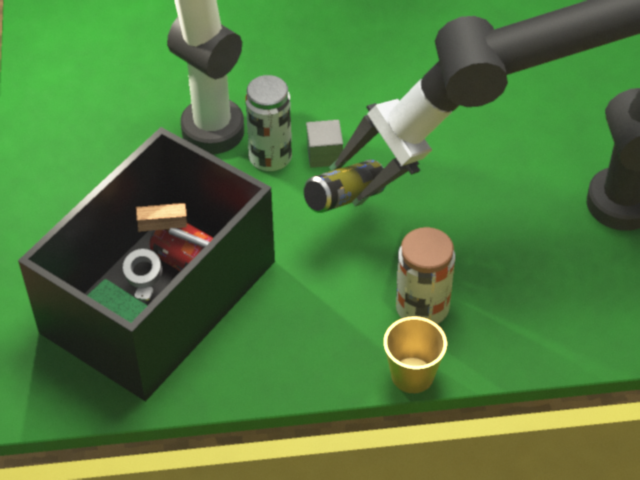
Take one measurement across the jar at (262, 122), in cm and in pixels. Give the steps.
Physical span ≈ 6.5 cm
Edge pixels: (247, 124), (290, 121)
Apparent span = √((290 - 247)² + (124 - 121)²) = 43 px
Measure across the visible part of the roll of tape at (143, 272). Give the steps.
Physical span ≈ 5.7 cm
Edge pixels: (136, 250), (148, 286)
Apparent span = √((148 - 136)² + (286 - 250)²) = 38 px
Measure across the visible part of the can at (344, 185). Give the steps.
Physical span ≈ 5.0 cm
Edge pixels: (339, 169), (350, 202)
Apparent span = √((350 - 339)² + (202 - 169)²) = 35 px
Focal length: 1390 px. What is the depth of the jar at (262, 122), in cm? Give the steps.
Distance from the camera = focal length × physical span / apparent span = 1390 × 6.5 / 43 = 210.1 cm
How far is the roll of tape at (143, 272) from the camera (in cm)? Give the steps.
Distance from the camera = focal length × physical span / apparent span = 1390 × 5.7 / 38 = 208.5 cm
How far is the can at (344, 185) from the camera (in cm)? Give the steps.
Distance from the camera = focal length × physical span / apparent span = 1390 × 5.0 / 35 = 198.6 cm
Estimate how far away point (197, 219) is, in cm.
211.3
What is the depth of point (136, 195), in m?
2.029
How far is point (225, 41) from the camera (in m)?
2.050
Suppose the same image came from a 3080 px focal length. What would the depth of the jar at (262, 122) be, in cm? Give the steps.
Distance from the camera = focal length × physical span / apparent span = 3080 × 6.5 / 43 = 465.6 cm
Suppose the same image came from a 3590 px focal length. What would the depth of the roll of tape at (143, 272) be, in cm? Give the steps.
Distance from the camera = focal length × physical span / apparent span = 3590 × 5.7 / 38 = 538.5 cm
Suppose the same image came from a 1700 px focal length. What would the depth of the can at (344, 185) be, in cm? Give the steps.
Distance from the camera = focal length × physical span / apparent span = 1700 × 5.0 / 35 = 242.9 cm
